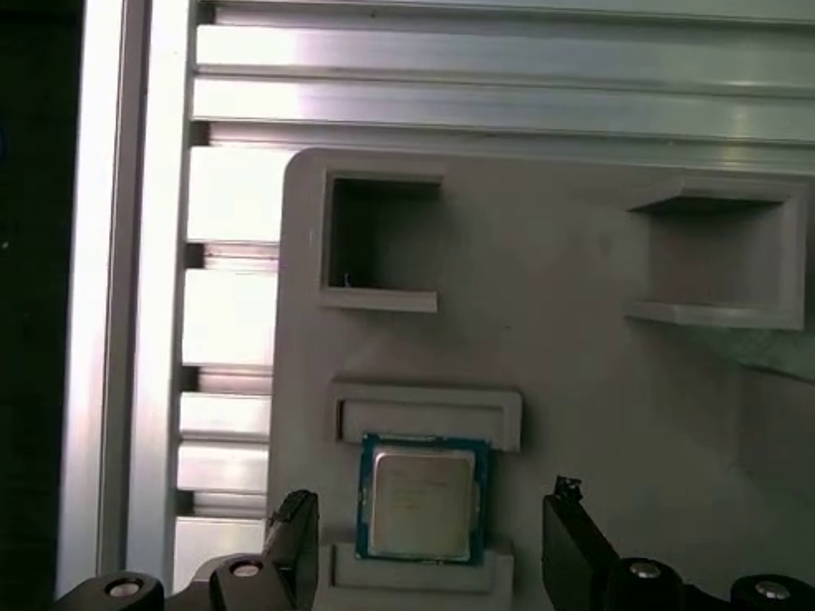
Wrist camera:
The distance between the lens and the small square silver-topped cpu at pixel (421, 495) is 19.0 centimetres.
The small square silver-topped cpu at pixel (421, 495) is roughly 3.4 centimetres across.
